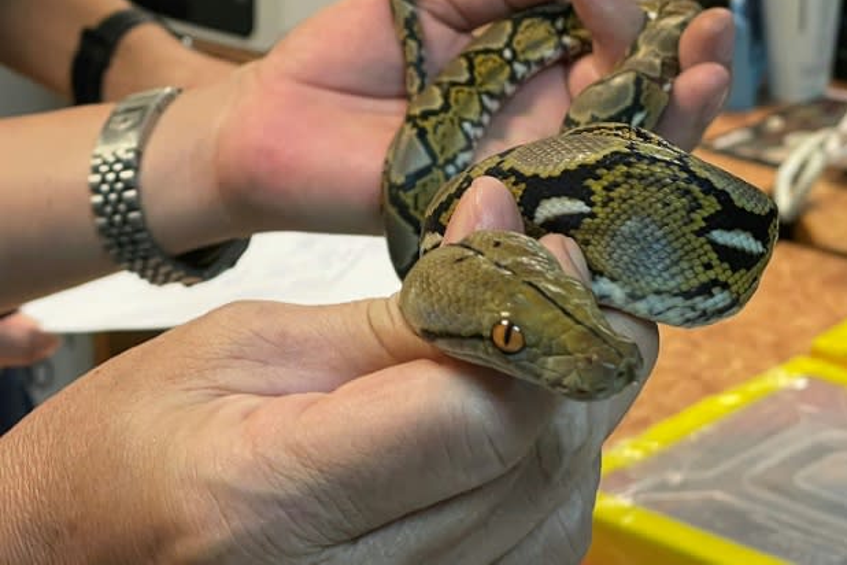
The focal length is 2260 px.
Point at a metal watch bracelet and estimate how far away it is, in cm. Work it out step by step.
Location: (129, 203)
Opposite edges: (111, 113), (173, 281)
Span in pixels = √((173 - 111)² + (281 - 113)²) = 179 px
Physical span ≈ 7.3 cm
Distance from the camera = focal length · physical span / span in pixels = 2260 · 7.3 / 179 = 92.2 cm
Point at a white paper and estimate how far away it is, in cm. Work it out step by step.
Location: (244, 281)
Opposite edges: (25, 311), (387, 257)
Span in pixels = √((387 - 25)² + (311 - 257)²) = 366 px
Physical span ≈ 16.4 cm
Distance from the camera = focal length · physical span / span in pixels = 2260 · 16.4 / 366 = 101.3 cm
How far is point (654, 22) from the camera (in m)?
0.904
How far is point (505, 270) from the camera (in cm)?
67.7
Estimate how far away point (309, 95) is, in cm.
92.0
